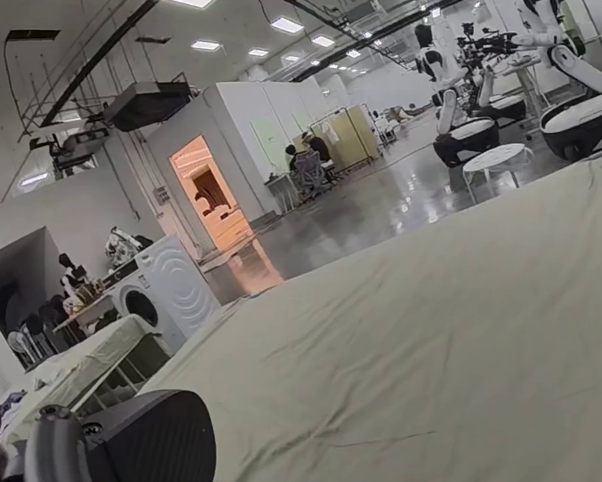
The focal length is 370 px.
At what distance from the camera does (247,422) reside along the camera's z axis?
2.150 ft

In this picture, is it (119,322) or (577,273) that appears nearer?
(577,273)

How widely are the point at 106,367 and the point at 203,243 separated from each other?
22.877ft

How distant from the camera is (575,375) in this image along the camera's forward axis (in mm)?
326

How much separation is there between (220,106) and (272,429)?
7.80 m

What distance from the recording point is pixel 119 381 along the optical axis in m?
2.17

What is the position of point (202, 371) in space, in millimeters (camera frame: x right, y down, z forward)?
(-291, 359, 1018)

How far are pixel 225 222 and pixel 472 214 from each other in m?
8.20

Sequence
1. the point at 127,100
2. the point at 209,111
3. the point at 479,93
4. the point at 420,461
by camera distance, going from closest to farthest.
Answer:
the point at 420,461
the point at 479,93
the point at 127,100
the point at 209,111

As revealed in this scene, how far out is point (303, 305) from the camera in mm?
1071

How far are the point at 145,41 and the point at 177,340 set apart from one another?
7.90 m

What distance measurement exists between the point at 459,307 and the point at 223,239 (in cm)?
834.9

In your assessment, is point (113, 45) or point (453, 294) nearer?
point (453, 294)

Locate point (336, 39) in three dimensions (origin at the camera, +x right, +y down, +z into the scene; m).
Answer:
(0.604, -4.786, 8.123)

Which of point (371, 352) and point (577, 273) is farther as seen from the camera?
point (371, 352)

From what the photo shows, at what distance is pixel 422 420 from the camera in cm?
42.8

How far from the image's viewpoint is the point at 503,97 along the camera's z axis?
14.835 ft

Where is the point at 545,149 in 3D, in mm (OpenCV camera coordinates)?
(2010, -770, 2590)

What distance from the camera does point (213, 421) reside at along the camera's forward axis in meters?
0.73

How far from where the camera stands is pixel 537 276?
53.8cm

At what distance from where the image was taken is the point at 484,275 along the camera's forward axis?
653 mm

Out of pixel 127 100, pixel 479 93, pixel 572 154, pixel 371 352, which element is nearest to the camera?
pixel 371 352

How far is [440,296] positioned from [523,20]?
8.068 ft
